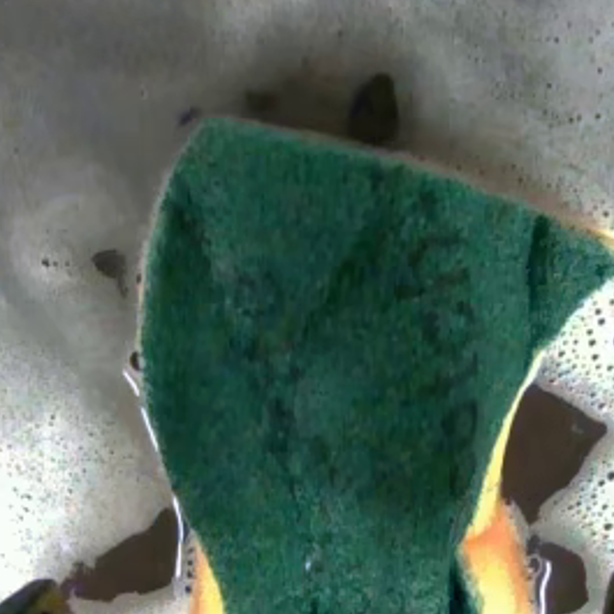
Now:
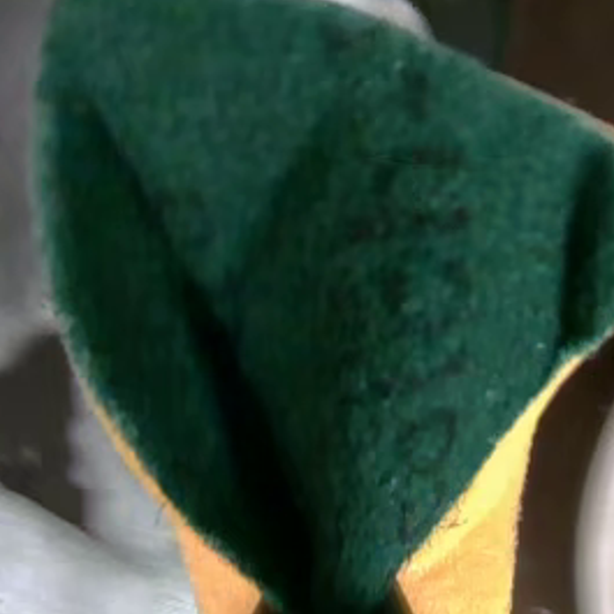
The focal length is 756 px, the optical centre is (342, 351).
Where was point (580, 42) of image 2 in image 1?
out of view
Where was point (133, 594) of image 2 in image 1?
out of view
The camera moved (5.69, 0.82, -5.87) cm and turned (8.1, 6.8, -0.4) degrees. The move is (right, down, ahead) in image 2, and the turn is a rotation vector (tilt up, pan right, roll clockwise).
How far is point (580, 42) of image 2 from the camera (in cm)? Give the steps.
Match in image 1: out of view, so can't triangulate
Depth ≈ 20.4 cm
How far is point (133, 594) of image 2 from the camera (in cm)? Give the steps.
Match in image 1: out of view, so can't triangulate
Depth ≈ 20.0 cm
